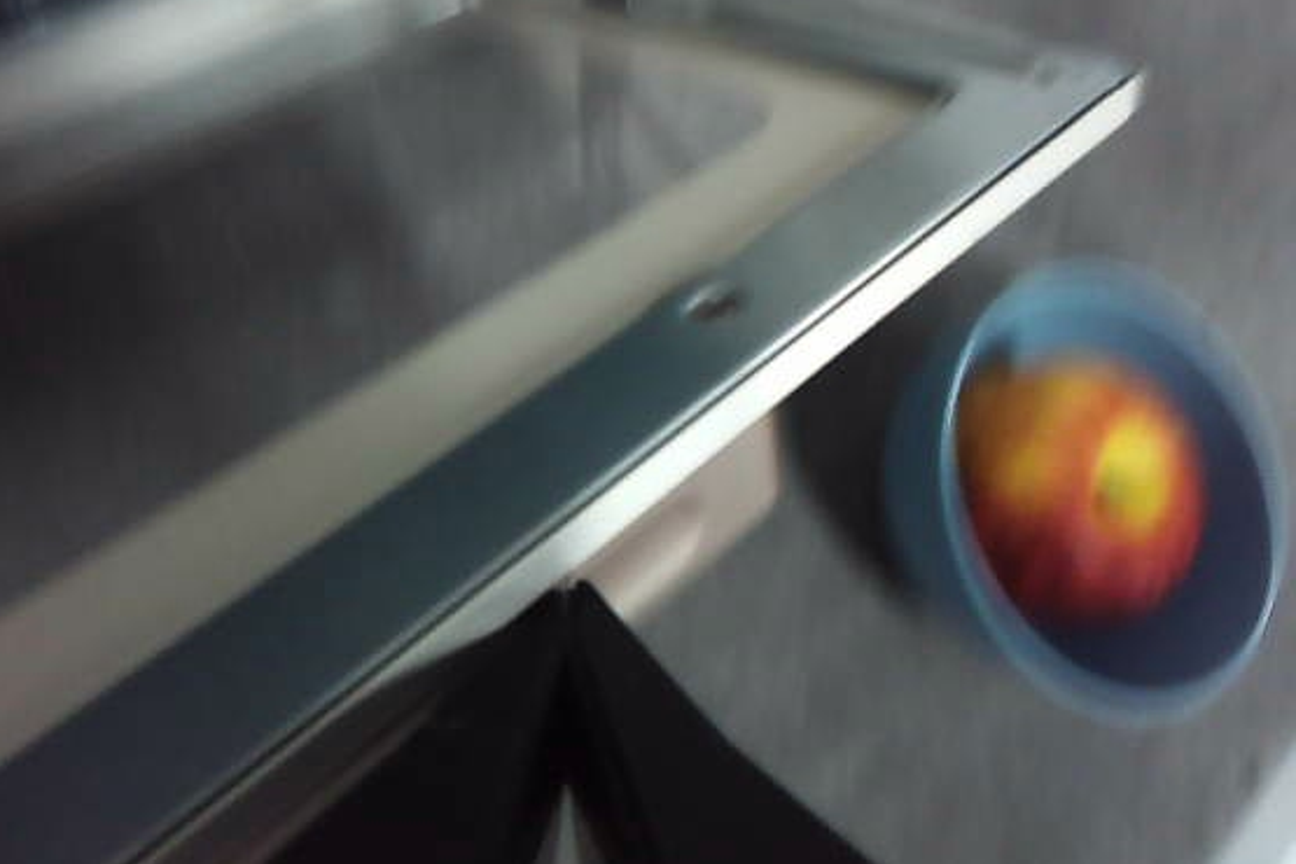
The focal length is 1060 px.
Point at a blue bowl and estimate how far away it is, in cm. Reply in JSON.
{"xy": [1147, 669], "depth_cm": 29.3}
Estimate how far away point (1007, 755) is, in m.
0.325
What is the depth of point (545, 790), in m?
0.101
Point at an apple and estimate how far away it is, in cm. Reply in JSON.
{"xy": [1080, 470], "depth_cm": 27.8}
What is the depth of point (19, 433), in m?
0.219
